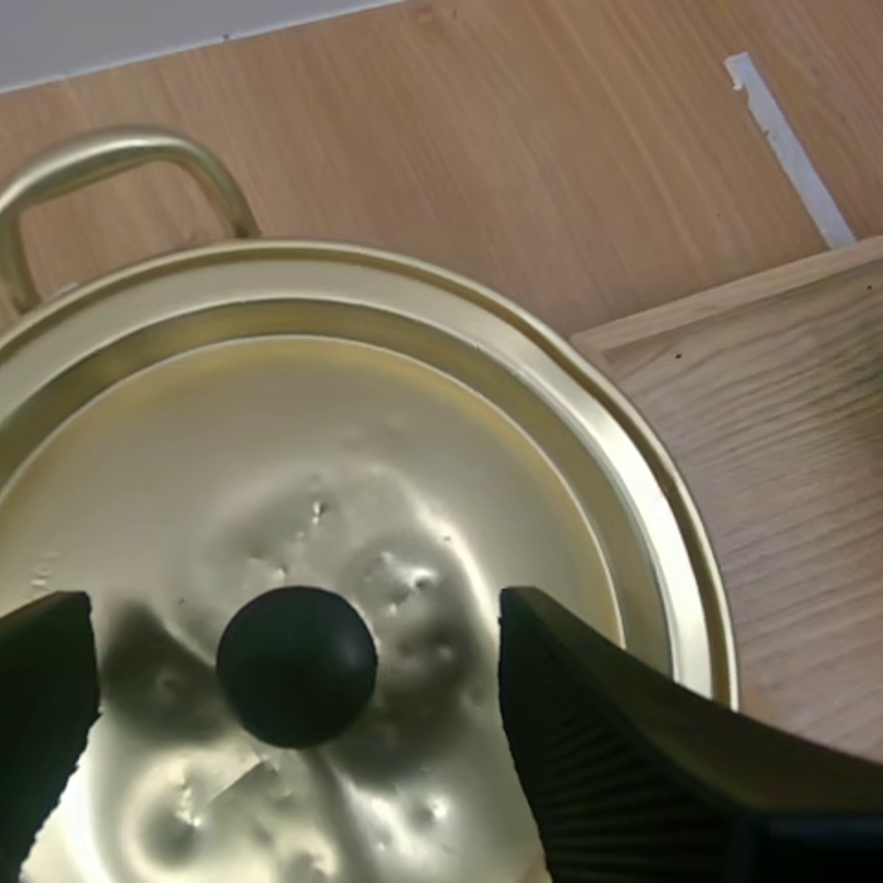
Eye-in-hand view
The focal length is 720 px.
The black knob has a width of 2.4 cm.
